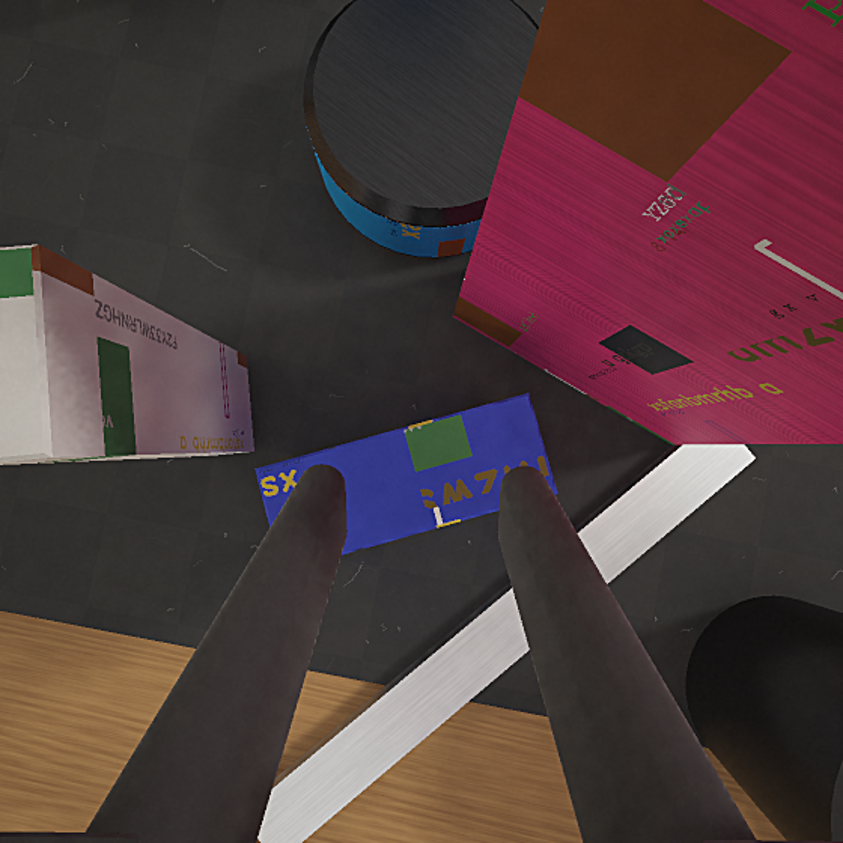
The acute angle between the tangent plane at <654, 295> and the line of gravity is 0 degrees.
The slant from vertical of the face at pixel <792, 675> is 2 degrees.
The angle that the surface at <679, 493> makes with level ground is 0 degrees.
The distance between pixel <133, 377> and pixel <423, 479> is 0.077 metres.
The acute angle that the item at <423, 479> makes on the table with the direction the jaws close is 16 degrees.
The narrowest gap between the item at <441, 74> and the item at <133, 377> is 0.063 metres.
